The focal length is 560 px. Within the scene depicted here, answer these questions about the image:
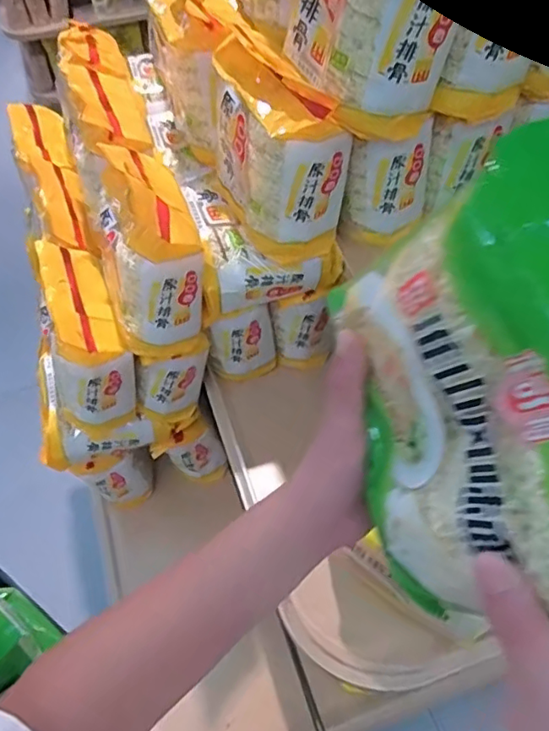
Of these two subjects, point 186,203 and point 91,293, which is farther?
point 91,293

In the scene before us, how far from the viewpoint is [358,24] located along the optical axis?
1.590 feet

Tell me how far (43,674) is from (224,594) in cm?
13.4

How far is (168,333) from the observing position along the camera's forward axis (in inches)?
27.39

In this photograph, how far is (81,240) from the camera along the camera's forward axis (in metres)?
0.813

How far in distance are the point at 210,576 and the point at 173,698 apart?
0.097 m

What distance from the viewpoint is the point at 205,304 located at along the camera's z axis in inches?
27.37

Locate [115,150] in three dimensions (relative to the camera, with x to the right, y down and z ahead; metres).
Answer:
(-0.189, -0.255, 0.669)

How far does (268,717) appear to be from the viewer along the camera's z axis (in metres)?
0.810

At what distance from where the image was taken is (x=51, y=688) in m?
0.377

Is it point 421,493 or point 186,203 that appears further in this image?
point 186,203

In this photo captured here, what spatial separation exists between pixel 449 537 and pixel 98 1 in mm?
2285

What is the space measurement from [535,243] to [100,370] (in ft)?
1.912

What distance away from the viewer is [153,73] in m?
0.911

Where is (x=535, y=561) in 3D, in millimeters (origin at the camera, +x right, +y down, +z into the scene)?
(108, 81, 233)

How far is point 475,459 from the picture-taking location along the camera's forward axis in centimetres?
26.6

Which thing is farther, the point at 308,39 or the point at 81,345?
the point at 81,345

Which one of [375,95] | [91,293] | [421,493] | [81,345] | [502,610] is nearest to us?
[502,610]

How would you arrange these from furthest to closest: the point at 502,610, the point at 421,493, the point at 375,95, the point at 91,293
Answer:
the point at 91,293, the point at 375,95, the point at 421,493, the point at 502,610

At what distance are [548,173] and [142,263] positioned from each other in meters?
0.465

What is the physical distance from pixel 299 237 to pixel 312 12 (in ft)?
0.711

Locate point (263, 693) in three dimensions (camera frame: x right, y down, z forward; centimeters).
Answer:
(-1.6, 48.3, 83.0)

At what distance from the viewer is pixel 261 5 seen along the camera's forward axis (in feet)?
2.090
